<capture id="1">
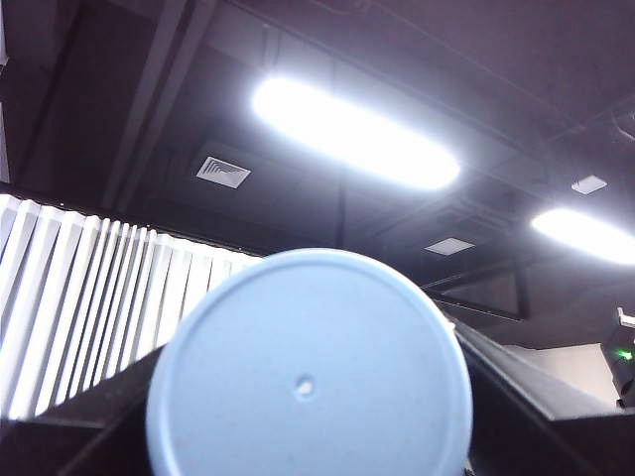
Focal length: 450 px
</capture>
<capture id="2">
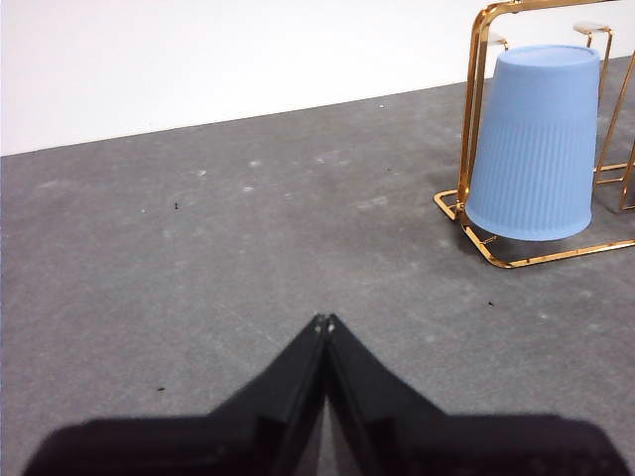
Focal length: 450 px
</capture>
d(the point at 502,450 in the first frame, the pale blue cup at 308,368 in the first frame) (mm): 49
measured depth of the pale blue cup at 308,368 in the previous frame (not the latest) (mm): 99
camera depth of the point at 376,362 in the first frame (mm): 100
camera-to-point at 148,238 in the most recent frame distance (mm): 416
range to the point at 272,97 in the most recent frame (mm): 705
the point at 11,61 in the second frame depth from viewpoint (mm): 592
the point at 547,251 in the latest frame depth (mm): 352
